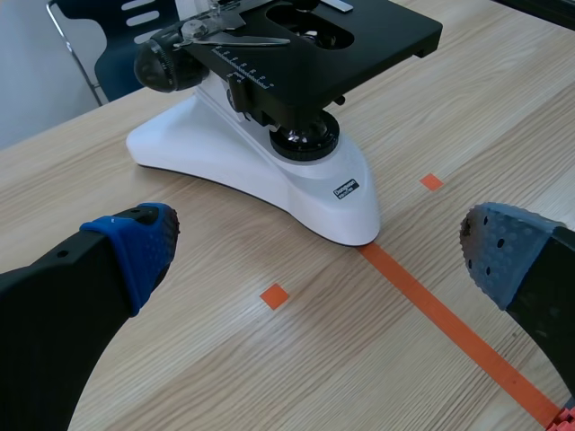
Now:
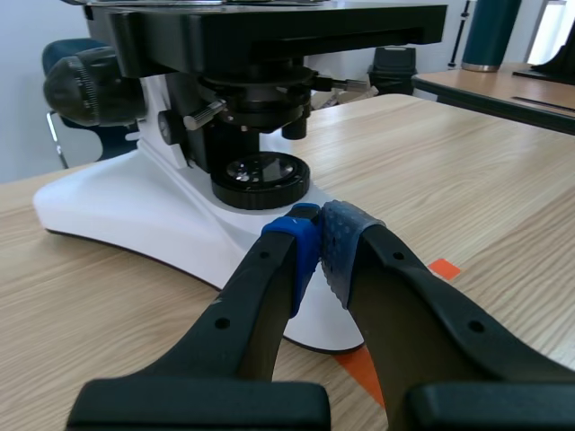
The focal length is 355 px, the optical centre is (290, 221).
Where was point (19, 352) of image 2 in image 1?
hidden
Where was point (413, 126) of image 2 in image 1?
hidden
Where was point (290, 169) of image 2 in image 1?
[325, 128]
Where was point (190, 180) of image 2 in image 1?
[251, 134]
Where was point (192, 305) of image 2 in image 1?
[261, 218]
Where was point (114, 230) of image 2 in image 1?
[196, 167]
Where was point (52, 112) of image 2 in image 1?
[51, 4]
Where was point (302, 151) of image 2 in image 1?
hidden
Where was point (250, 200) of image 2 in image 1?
[301, 156]
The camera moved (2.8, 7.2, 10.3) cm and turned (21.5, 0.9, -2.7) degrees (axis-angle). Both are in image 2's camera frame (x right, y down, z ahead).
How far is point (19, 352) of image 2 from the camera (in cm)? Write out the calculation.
Same point in image 1: hidden, so can't triangulate
Depth ≈ 21.2 cm
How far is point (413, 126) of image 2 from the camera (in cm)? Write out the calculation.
Same point in image 1: hidden, so can't triangulate
Depth ≈ 55.6 cm
